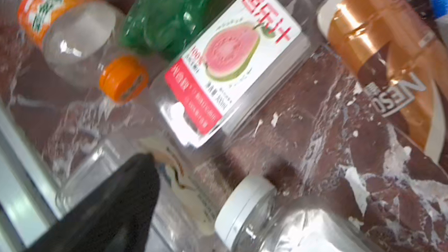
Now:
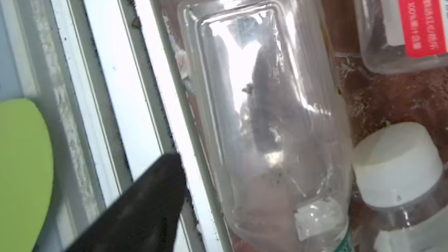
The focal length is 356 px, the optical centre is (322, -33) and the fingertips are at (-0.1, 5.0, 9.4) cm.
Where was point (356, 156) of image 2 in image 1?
[212, 223]
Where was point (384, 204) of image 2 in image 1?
[233, 240]
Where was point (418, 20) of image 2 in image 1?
[198, 109]
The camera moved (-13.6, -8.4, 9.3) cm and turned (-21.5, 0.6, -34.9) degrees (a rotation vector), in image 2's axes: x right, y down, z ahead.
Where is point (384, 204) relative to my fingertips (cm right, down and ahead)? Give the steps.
Match in image 1: (233, 240)
Lens distortion: small
Corrected for the turn = (233, 240) rotated by (21.5, -0.6, 34.9) degrees = (158, -5)
Parallax in x = 158 − 384 = -226 px
Pixels from centre = 158 − 322 = -164 px
Depth = (focal length × move right − pixels from centre × move ahead) ÷ parallax = (356 × (-13.6) − (-164) × 9.3) ÷ (-226) = (-4841.6 − (-1525.2)) ÷ (-226) = -3316.4 ÷ (-226) = 14.7 cm
Right of the camera ≈ 2.6 cm
Down from the camera ≈ 9.2 cm
From the fingertips = (right, down, depth) − fingertips = (2.6, 9.2, 14.7) − (-0.1, 5.0, 9.4) = (2.7, 4.2, 5.3) cm
Between the fingers? no
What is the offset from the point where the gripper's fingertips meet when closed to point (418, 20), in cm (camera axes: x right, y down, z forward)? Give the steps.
Match in image 1: (198, 109)
Lens distortion: small
Corrected for the turn = (198, 109) rotated by (21.5, -0.6, 34.9) degrees = (180, -116)
Parallax in x = 180 − 418 = -238 px
Pixels from centre = 180 − 322 = -142 px
Depth = (focal length × move right − pixels from centre × move ahead) ÷ parallax = (356 × (-13.6) − (-142) × 9.3) ÷ (-238) = (-4841.6 − (-1320.6)) ÷ (-238) = -3521 ÷ (-238) = 14.8 cm
Right of the camera = (x − centre x) × depth ÷ focal length = (418 − 322) × 14.8 ÷ 356 = 4.0 cm
Down from the camera = (y − centre y) × depth ÷ focal length = (20 − (-33)) × 14.8 ÷ 356 = 2.2 cm
From the fingertips = (right, down, depth) − fingertips = (4.0, 2.2, 14.8) − (-0.1, 5.0, 9.4) = (4.1, -2.8, 5.4) cm
Between the fingers? no
